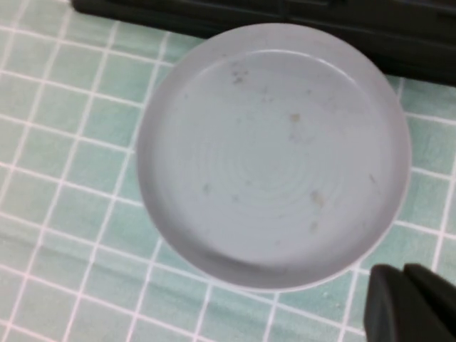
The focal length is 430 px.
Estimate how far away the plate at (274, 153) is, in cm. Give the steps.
Actual size ≈ 19.6 cm
Edge pixels: (178, 253), (369, 61)
Size in pixels = √((369 − 178)² + (253 − 61)²) = 271 px
Depth = focal length × actual size / size in pixels = 430 × 19.6 / 271 = 31.1 cm
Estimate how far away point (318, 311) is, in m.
0.312
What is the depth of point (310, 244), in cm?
31.2
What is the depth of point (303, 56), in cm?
33.5
